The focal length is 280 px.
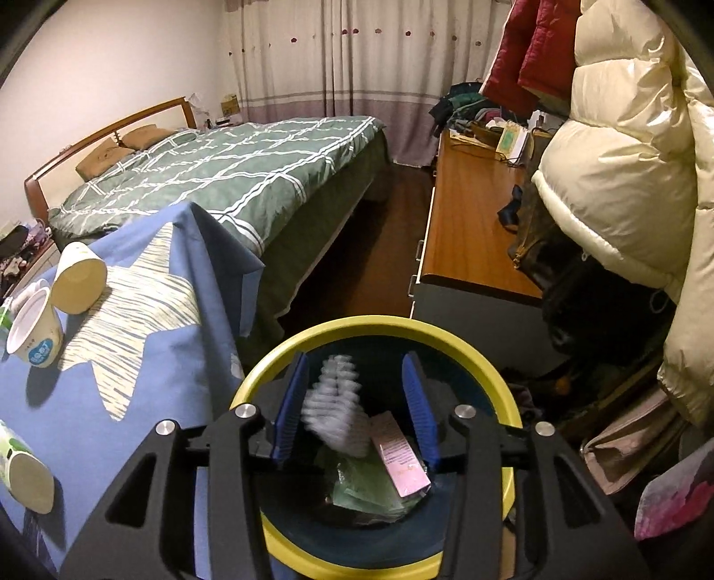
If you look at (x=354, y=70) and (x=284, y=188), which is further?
(x=354, y=70)

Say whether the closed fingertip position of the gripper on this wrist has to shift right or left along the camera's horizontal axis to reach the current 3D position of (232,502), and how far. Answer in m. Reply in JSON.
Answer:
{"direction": "left", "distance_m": 0.027}

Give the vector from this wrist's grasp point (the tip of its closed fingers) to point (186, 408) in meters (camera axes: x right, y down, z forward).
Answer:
(-0.114, 0.041, 0.018)

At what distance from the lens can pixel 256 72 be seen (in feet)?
7.09

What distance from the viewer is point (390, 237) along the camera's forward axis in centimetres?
164.1

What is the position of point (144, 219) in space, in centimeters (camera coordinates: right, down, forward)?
(-29.1, -10.1, 28.8)

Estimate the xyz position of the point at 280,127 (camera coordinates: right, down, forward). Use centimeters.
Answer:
(-50.3, -113.8, 159.4)

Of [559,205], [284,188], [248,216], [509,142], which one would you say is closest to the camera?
[559,205]

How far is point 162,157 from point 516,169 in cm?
218.7

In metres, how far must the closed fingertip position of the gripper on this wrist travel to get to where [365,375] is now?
0.16

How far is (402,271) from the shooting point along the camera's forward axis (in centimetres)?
140.5

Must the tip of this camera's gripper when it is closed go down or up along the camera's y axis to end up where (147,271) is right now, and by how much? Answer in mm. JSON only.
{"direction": "up", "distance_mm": 59}

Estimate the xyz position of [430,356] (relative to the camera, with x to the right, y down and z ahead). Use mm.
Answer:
(73, 60, 249)

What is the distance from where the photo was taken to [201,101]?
7.157 ft

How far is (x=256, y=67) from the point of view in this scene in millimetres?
2113

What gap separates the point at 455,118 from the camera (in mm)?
1501

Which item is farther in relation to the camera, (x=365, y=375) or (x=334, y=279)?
(x=334, y=279)

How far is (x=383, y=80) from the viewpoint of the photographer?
6.614ft

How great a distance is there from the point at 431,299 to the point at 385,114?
8.038 feet

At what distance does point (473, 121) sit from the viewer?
1.33m

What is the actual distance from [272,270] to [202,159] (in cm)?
96.1

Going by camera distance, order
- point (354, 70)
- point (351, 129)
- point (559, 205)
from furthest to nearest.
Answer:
point (354, 70), point (351, 129), point (559, 205)

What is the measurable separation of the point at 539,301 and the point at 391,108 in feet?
8.19

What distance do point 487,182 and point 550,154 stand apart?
688 mm

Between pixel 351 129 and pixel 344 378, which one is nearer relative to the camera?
pixel 344 378

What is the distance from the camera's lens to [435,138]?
2.25 meters

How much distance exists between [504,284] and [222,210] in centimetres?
70.8
